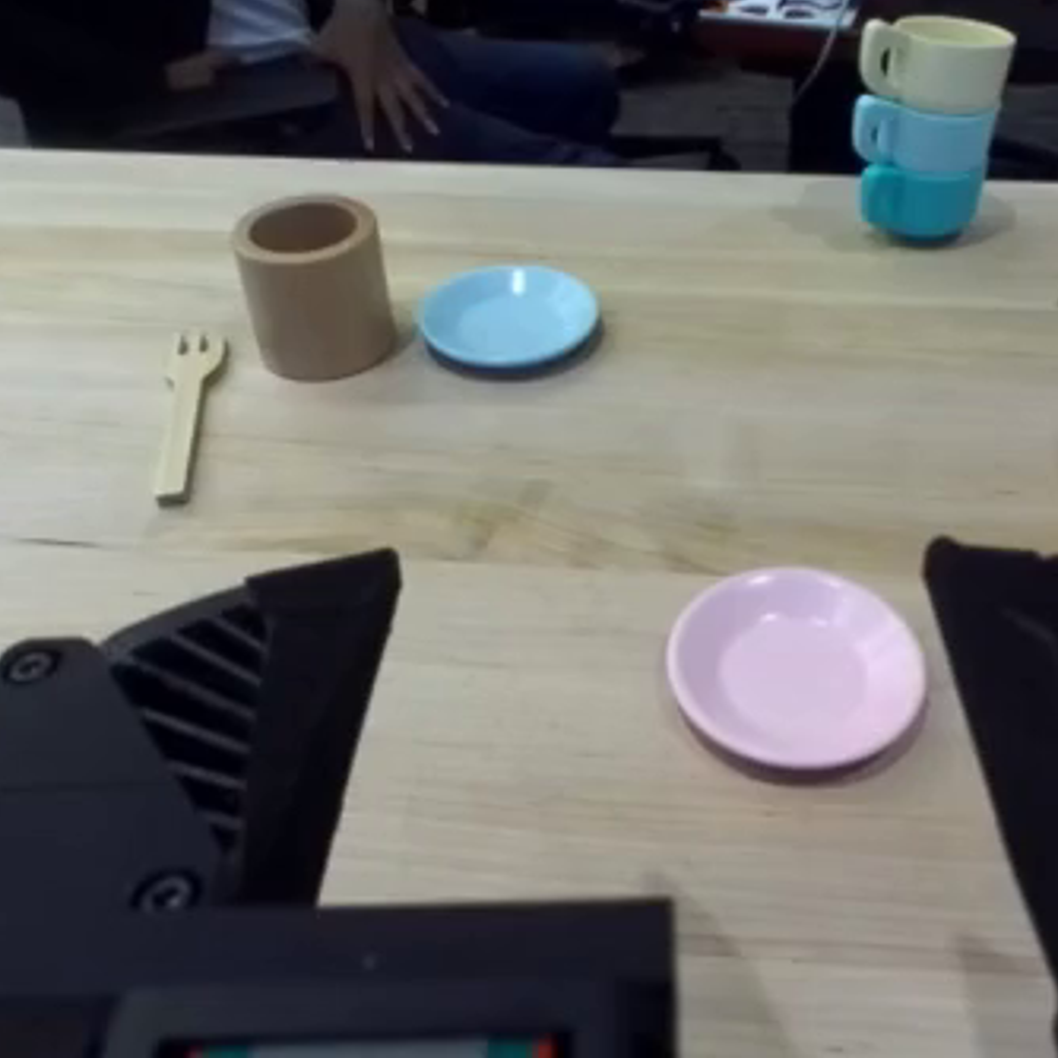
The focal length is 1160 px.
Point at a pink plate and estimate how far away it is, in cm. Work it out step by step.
Position in the image: (796, 669)
Edge pixels: (666, 671), (926, 671)
Apparent span = 926 - 666 = 260 px
True span ~ 8.0 cm
Distance = focal length * true span / apparent span = 1160 * 8.0 / 260 = 35.7 cm
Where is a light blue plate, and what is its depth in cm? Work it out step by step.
Position in the image: (508, 318)
Edge pixels: (419, 323), (600, 323)
Apparent span = 600 - 419 = 181 px
True span ~ 7.9 cm
Distance = focal length * true span / apparent span = 1160 * 7.9 / 181 = 50.6 cm
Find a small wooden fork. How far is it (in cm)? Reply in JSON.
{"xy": [185, 419], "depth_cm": 46.7}
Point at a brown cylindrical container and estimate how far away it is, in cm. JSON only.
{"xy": [312, 286], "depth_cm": 46.1}
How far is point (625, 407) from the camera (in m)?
0.476
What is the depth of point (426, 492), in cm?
43.6
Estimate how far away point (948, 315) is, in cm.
52.9
